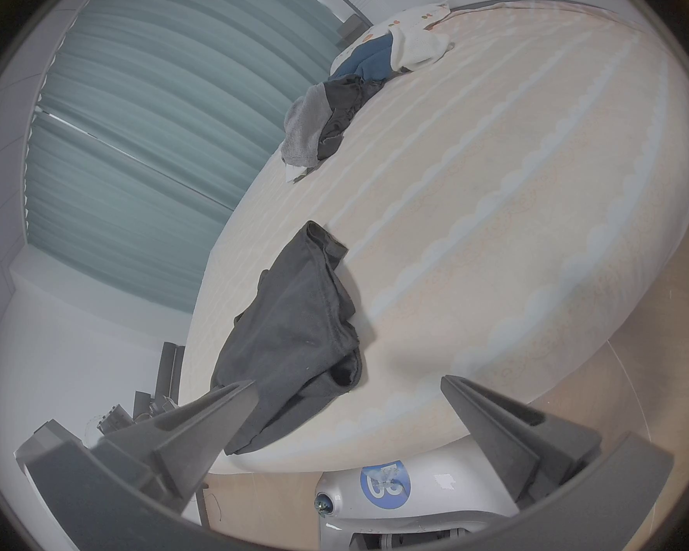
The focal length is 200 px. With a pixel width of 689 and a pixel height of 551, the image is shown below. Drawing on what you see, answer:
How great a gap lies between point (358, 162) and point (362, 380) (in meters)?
0.298

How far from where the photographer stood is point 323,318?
0.564ft

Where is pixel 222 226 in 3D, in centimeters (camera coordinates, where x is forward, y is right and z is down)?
(167.7, -113.6, -45.9)

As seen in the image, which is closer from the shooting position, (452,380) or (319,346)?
(452,380)

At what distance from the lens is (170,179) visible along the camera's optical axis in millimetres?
1225

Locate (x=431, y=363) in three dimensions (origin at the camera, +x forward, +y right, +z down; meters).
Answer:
(0.121, 0.059, 0.059)

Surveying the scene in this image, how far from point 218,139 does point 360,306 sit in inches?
68.35

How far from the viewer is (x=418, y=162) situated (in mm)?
201

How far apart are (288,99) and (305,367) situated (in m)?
1.715

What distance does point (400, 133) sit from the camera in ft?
0.809

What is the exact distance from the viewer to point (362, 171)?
0.893 feet

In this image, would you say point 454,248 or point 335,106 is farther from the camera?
point 335,106

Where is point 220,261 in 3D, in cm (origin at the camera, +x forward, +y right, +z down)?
(86.9, -59.0, -7.0)

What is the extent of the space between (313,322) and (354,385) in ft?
0.215

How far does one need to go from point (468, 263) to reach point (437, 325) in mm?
49

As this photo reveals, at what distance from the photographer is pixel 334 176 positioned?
1.084 ft

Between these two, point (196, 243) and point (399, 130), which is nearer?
point (399, 130)

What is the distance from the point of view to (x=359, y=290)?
0.190 meters

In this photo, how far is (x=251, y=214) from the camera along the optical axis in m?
0.717

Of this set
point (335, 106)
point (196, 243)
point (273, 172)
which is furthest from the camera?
point (196, 243)

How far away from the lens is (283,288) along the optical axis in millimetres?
245

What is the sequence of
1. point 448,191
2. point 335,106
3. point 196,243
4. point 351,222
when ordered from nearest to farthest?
point 448,191 < point 351,222 < point 335,106 < point 196,243

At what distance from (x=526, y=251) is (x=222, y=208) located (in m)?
1.973
